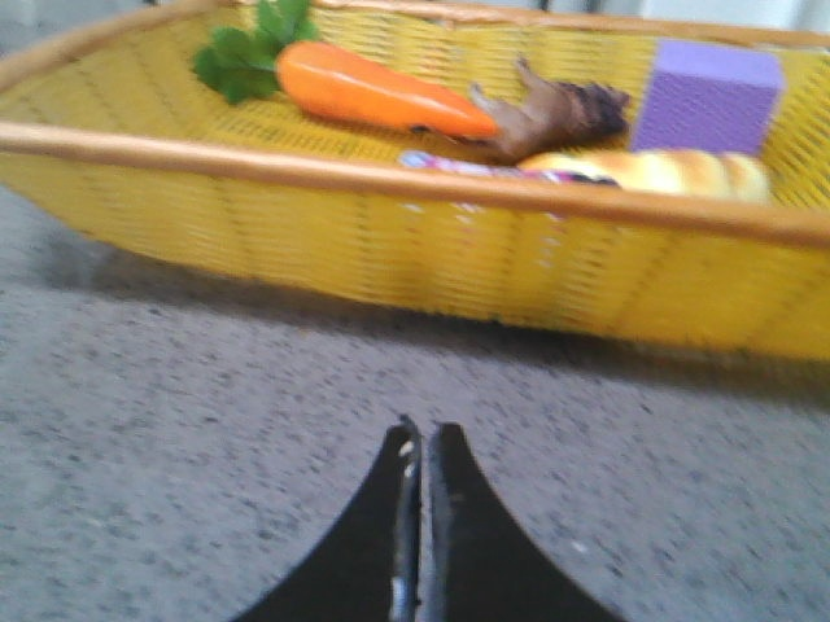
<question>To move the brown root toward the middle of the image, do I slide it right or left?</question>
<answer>Left.</answer>
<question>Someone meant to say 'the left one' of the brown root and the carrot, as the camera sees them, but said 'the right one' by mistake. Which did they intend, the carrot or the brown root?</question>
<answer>The carrot.</answer>
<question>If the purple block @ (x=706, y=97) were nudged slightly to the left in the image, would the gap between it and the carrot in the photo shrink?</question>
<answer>Yes.</answer>
